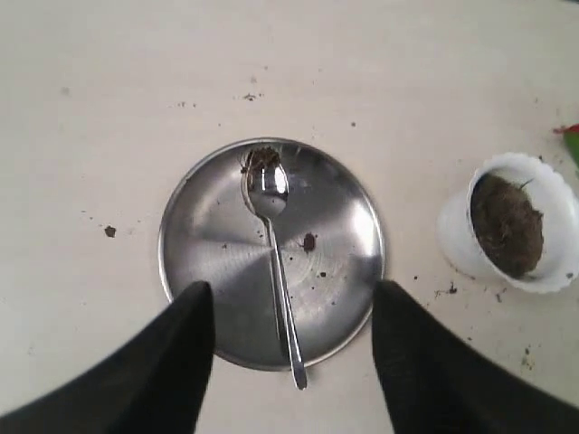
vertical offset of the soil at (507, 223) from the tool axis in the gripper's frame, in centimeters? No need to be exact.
Down by 9 centimeters.

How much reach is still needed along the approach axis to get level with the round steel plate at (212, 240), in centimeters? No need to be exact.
24 centimeters.

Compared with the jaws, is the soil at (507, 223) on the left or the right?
Right.

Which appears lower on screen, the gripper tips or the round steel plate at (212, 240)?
The gripper tips.

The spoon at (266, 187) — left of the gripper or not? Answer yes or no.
Yes.

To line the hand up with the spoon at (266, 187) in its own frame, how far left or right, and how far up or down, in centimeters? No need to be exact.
Left by 2 centimeters / down by 6 centimeters.

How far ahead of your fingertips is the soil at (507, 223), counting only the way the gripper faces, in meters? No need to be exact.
0.27 meters.

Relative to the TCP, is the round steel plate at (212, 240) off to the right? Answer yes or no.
No.

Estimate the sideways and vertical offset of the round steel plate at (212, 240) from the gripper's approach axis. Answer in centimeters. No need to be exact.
Left by 7 centimeters / down by 9 centimeters.

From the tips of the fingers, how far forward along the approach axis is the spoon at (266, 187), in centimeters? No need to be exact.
28 centimeters.

